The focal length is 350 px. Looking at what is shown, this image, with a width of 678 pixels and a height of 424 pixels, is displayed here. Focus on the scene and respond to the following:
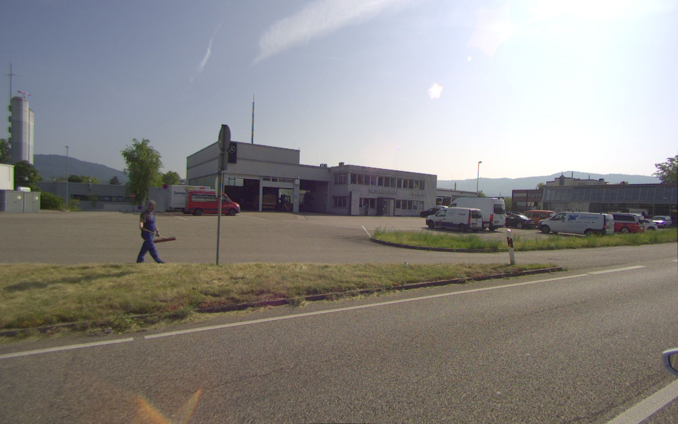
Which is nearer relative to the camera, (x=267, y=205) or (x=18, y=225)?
(x=18, y=225)

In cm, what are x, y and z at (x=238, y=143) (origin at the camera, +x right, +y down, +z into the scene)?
(-1294, -861, 4364)

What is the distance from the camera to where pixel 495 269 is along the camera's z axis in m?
8.91

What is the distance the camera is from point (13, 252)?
9.71 metres

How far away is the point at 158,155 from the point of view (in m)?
74.7

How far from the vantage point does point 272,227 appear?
21.3 meters

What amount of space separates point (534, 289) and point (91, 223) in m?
20.7

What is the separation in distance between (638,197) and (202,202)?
67.1 meters

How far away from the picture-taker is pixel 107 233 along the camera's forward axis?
48.6 ft

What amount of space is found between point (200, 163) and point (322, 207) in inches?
746

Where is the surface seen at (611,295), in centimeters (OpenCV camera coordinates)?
(520, 149, 668)

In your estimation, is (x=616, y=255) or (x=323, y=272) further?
(x=616, y=255)

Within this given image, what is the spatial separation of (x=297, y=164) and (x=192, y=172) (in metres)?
18.9

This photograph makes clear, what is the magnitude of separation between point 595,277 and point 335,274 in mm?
6759

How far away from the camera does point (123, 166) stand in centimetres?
7368

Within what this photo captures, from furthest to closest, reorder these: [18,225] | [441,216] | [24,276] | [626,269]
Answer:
[441,216]
[18,225]
[626,269]
[24,276]

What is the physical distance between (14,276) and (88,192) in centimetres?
8718

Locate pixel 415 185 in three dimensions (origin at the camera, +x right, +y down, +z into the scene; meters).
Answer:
(12.06, -4.54, 56.71)

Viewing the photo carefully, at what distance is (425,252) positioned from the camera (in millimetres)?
13245

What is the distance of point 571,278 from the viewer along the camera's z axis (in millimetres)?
8457

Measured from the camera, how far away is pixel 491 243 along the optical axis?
53.0 feet

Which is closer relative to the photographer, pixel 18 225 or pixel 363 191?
pixel 18 225

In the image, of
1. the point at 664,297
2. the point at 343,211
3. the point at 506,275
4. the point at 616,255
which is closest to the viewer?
the point at 664,297
